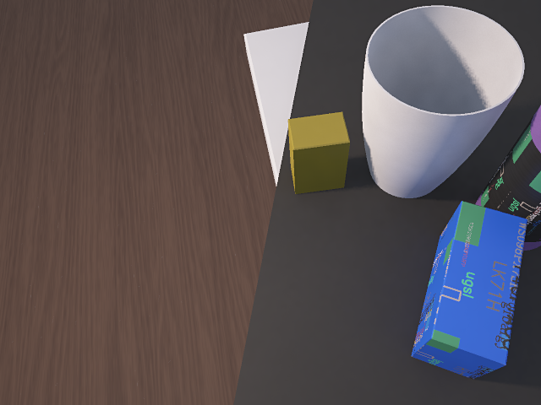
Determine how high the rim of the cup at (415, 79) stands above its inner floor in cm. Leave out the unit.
11.2
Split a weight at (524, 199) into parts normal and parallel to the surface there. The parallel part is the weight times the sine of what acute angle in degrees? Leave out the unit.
90
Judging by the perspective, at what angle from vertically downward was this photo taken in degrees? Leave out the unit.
29
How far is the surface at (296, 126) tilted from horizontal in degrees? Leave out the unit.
0
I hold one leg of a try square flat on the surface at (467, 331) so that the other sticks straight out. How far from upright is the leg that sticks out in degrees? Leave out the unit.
0
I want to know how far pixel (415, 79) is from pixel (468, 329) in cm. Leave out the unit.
17.7
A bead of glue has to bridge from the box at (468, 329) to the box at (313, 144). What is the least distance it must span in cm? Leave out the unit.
7.9
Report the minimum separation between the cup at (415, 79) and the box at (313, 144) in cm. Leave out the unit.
1.1
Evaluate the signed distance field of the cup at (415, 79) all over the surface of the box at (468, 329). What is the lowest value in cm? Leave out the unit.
2.4
